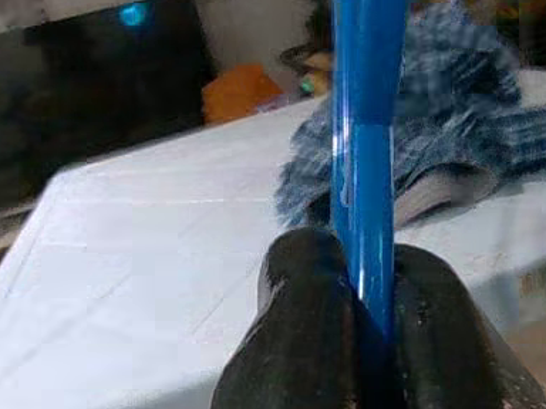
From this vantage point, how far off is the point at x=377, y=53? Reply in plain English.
I'd say 82 millimetres.
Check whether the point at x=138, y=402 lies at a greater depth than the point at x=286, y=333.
yes
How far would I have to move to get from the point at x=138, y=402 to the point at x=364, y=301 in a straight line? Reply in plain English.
Around 270 millimetres.
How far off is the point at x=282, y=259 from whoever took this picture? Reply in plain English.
The depth is 82 millimetres.
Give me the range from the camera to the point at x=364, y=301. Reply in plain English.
Depth: 73 millimetres.
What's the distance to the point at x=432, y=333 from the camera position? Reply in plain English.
About 64 millimetres from the camera.
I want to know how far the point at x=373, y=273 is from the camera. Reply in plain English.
74 millimetres.
